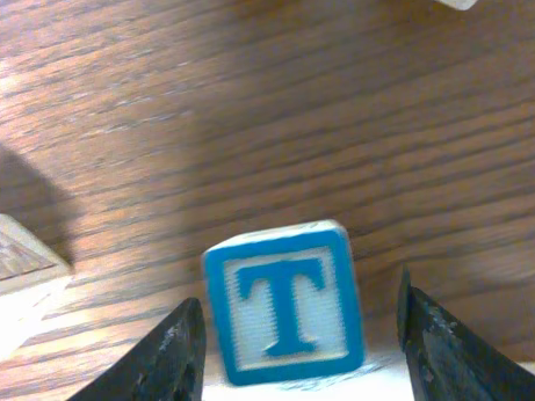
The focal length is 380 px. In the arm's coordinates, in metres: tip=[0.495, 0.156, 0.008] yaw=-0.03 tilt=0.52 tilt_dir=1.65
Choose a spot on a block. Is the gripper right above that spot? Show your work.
Block: pixel (279, 269)
Spot straight below the gripper: (293, 328)
Offset right in the picture: about -0.002 m
Offset up in the picture: about 0.017 m
Picture right, in the arm's axes = (cos(yaw), sin(yaw)) = (cos(-0.03), sin(-0.03)) = (1.000, -0.030)
Picture up, in the arm's axes = (-sin(yaw), cos(yaw)) = (0.030, 1.000)
Move = offset right * picture right + offset up * picture up = -0.002 * (1.000, -0.030) + 0.017 * (0.030, 1.000) = (-0.001, 0.017) m
Target = tip + move = (0.495, 0.156) + (-0.001, 0.017) = (0.494, 0.173) m
Distance to move = sqrt((-0.001)^2 + 0.017^2) = 0.017 m
Lined up (within 0.02 m)? 0.017 < 0.02, so yes
